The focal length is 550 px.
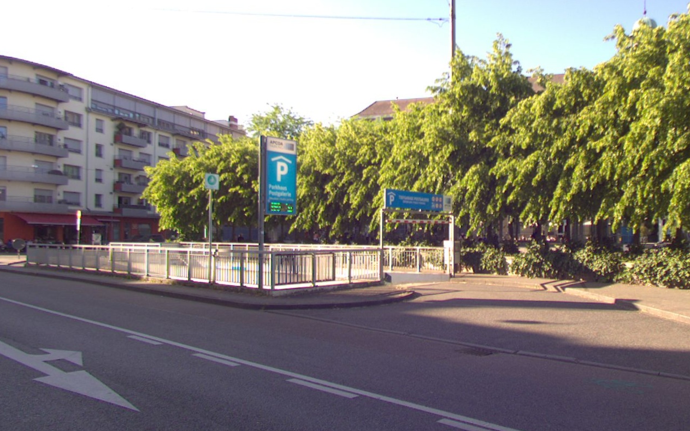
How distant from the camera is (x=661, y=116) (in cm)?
1286

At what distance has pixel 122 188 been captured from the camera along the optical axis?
67012mm

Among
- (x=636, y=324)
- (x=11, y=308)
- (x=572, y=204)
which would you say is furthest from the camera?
(x=572, y=204)

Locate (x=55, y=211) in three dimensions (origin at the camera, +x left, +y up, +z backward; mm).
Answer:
(29090, 328, -58696)

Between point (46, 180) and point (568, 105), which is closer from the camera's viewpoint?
point (568, 105)

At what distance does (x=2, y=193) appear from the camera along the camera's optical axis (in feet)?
185

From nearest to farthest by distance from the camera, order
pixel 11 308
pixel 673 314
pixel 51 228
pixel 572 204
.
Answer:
pixel 673 314, pixel 11 308, pixel 572 204, pixel 51 228

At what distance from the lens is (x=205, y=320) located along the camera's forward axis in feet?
35.0

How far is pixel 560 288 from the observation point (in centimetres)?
1460

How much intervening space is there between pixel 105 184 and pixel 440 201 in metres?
57.0

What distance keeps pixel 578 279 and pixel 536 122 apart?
4959 millimetres

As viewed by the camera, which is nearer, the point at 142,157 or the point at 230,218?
the point at 230,218

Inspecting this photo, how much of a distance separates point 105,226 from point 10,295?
48.5 metres

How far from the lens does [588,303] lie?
1193 cm

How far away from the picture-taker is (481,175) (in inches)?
727

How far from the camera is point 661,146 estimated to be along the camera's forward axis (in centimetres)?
1309

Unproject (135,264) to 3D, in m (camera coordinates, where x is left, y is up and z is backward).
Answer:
(6.93, -1.61, -19.03)

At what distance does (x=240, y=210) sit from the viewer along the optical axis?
111 ft

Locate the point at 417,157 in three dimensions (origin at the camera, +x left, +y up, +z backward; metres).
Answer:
(-2.96, 2.30, -21.93)

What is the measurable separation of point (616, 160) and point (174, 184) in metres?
28.0

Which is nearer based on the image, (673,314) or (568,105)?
(673,314)

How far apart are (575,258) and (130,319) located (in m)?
12.7

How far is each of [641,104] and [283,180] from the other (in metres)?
9.46
